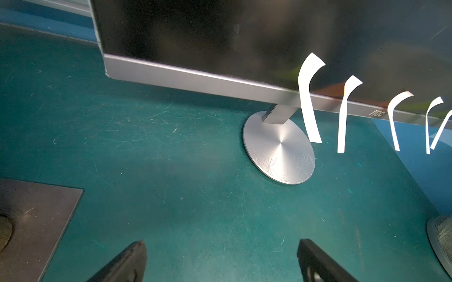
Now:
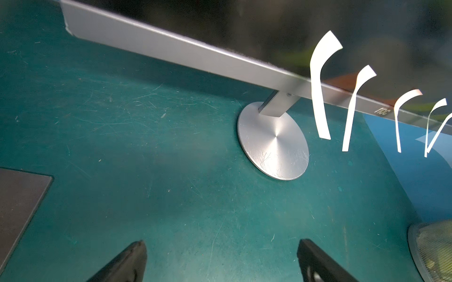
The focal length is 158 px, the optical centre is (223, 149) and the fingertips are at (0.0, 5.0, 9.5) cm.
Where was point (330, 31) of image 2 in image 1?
[312, 52]
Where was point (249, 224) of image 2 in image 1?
[258, 227]
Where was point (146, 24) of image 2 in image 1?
[163, 64]
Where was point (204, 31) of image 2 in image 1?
[207, 64]
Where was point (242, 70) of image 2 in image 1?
[240, 90]
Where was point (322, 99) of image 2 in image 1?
[312, 109]
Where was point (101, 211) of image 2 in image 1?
[123, 218]
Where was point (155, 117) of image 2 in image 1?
[168, 132]
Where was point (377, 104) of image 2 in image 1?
[370, 107]
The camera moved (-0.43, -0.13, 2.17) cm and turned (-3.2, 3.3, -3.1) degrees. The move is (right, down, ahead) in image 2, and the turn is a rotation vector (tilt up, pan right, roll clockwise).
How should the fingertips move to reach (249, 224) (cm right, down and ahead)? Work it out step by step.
Same point in image 1: (258, 227)
Lens distortion: small
Without the rotation = (258, 227) rotated by (3.2, -3.3, 3.1) degrees = (244, 217)
Shift in y = 217 - 224 = -7 px, too small to triangulate
Estimated depth: about 26.9 cm
Right of the camera: about 4.4 cm
Down from the camera: about 11.8 cm
Offset = (right, down, depth) - fingertips = (4.4, 11.8, 26.9) - (0.0, 5.0, 9.5) = (4.4, 6.8, 17.4) cm
Between the fingers? no
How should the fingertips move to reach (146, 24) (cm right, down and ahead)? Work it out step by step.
Same point in image 1: (163, 64)
Lens distortion: small
Without the rotation = (163, 64) rotated by (3.2, -3.3, 3.1) degrees = (155, 46)
Shift in y = 46 - 24 = 22 px
Pixels from centre = 46 - 149 = -103 px
Depth = (focal length * move down - pixels from centre * move ahead) / shift = (158 * (-0.13) - (-103) * 2.17) / 22 = (-20.54 - (-223.51)) / 22 = 202.97 / 22 = 9.2 cm
Right of the camera: about -4.5 cm
Down from the camera: about -6.8 cm
Offset = (right, down, depth) - fingertips = (-4.5, -6.8, 9.2) - (0.0, 5.0, 9.5) = (-4.5, -11.8, -0.3) cm
Between the fingers? no
